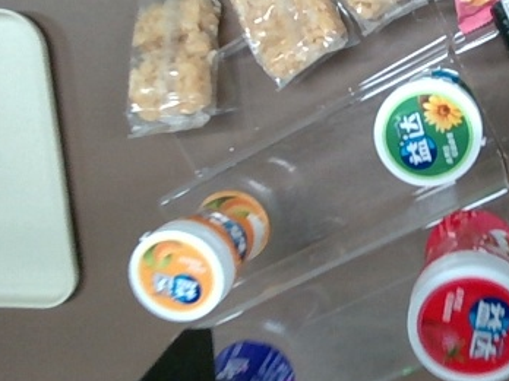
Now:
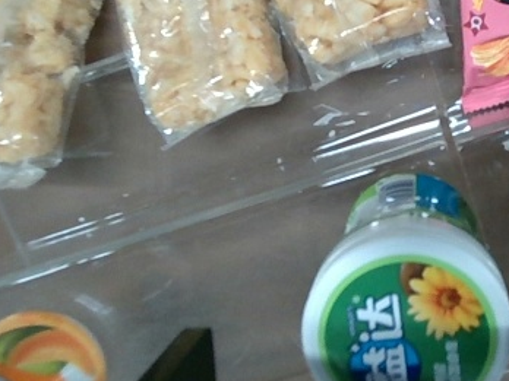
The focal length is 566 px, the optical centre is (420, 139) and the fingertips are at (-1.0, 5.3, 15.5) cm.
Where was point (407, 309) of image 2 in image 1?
[424, 119]
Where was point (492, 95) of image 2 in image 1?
[477, 20]
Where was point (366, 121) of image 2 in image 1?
[402, 54]
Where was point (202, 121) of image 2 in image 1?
[298, 69]
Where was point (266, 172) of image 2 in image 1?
[343, 98]
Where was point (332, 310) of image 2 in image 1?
[387, 125]
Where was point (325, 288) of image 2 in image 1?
[382, 116]
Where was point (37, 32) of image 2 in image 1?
[189, 32]
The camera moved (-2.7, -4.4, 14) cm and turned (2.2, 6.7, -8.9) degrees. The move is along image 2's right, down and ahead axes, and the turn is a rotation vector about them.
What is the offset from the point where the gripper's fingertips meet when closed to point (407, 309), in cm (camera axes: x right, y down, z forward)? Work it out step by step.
In image 1: (424, 119)
Lens distortion: small
With the camera's turn undone = (424, 119) rotated by (-2.2, -6.7, 8.9) degrees = (359, 136)
Shift in y = 136 - 309 = -173 px
Pixels from centre = 136 - 139 = -3 px
Depth = (focal length * move down - pixels from centre * move ahead) / shift = (566 * (-4.4) - (-3) * 14) / (-173) = (-2490.4 - (-42)) / (-173) = -2448.4 / (-173) = 14.2 cm
Right of the camera = (x - centre x) * depth / focal length = (407 - 420) * 14.2 / 566 = -0.3 cm
Down from the camera = (y - centre y) * depth / focal length = (309 - 139) * 14.2 / 566 = 4.3 cm
Offset = (right, down, depth) - fingertips = (-0.3, 4.3, 14.2) - (-1.0, 5.3, 15.5) = (0.7, -1.0, -1.3) cm
Between the fingers? maybe
